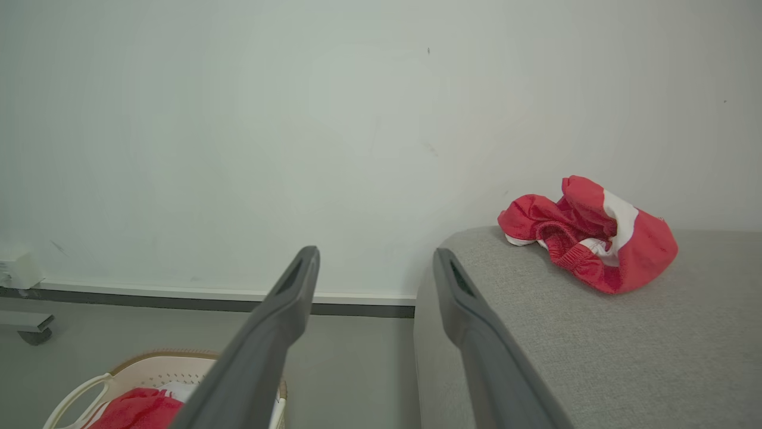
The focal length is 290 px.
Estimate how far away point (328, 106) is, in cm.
52.2
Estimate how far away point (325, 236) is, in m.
0.654
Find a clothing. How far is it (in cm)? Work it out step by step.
Location: (589, 238)
Edge pixels: (568, 271), (610, 193)
Size in pixels = sqrt((610 - 568)**2 + (271 - 193)**2) = 89 px
True size ~ 9.4 cm
Depth = focal length * true size / size in pixels = 290 * 9.4 / 89 = 30.6 cm
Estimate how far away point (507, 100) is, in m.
0.506
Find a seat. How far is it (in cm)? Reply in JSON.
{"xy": [595, 333], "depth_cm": 25.8}
